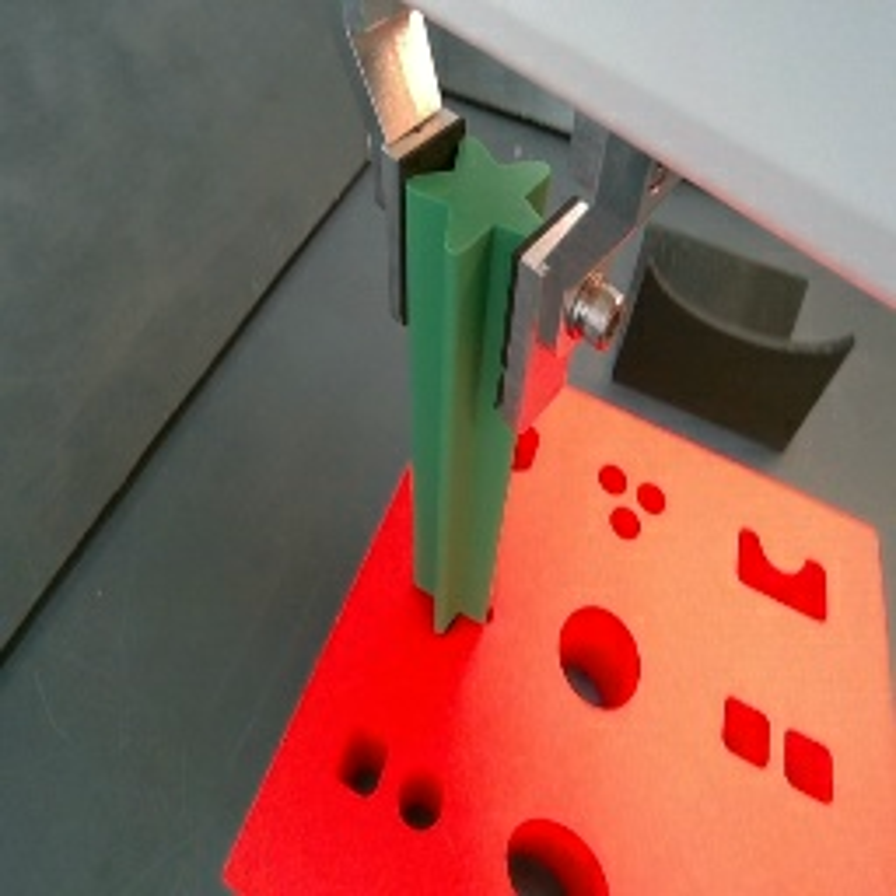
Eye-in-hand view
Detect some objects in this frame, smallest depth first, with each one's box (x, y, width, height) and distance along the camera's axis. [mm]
1. red board with holes: [228, 392, 668, 504]; 232 mm
2. black curved block: [612, 228, 242, 224]; 337 mm

